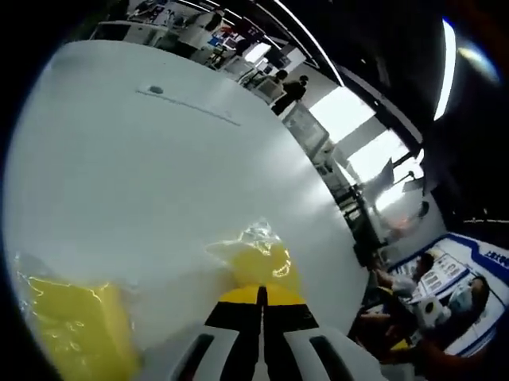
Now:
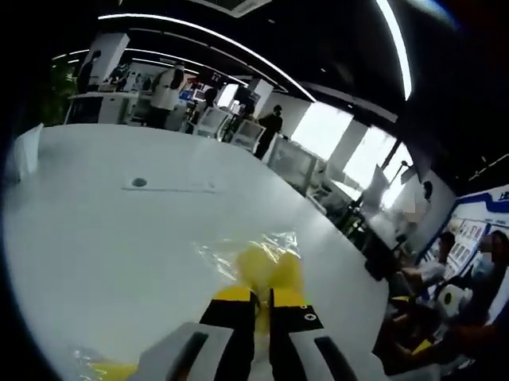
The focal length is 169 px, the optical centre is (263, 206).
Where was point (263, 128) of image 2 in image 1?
[284, 93]
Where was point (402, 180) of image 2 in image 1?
[404, 188]
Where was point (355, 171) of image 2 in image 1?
[359, 163]
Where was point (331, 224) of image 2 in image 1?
[331, 196]
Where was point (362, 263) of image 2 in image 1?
[351, 244]
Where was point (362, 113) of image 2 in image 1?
[385, 114]
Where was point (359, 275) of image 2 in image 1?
[346, 255]
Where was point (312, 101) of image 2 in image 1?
[340, 85]
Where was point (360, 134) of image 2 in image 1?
[376, 132]
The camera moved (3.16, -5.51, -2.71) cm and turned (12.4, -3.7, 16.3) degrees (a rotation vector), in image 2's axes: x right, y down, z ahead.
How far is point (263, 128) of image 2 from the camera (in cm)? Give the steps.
Same point in image 1: (284, 93)
Lens distortion: too large to triangulate
Depth ≈ 248.1 cm
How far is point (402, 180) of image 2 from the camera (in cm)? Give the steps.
Same point in image 1: (404, 188)
Lens distortion: too large to triangulate
Depth ≈ 115.3 cm
